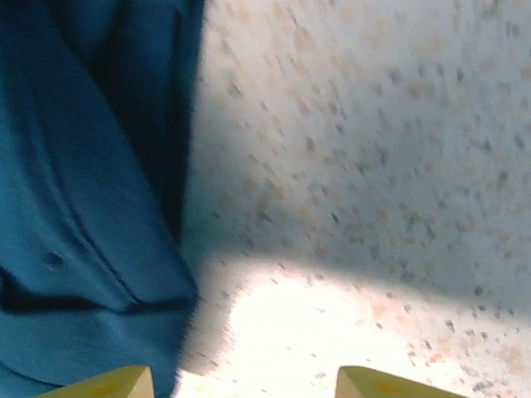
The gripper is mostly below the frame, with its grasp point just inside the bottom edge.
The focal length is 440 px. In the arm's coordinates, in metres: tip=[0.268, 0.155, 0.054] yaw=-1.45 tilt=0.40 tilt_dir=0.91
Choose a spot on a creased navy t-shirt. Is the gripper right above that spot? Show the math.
Creased navy t-shirt: at (38, 70)
Spot straight below the gripper: (281, 317)
Gap right in the picture ≈ -0.048 m
Gap up in the picture ≈ 0.068 m
Picture right, in the arm's axes = (cos(yaw), sin(yaw)) = (cos(-1.45), sin(-1.45)) = (0.121, -0.993)
Picture up, in the arm's axes = (-sin(yaw), cos(yaw)) = (0.993, 0.121)
Move = gap right · picture right + gap up · picture up = -0.048 · (0.121, -0.993) + 0.068 · (0.993, 0.121) = (0.062, 0.056) m
New position = tip + move = (0.268, 0.155) + (0.062, 0.056) = (0.330, 0.211) m
Distance to move = √(0.062² + 0.056²) = 0.084 m
Lined up (within 0.02 m)? 0.084 ≥ 0.02, so no
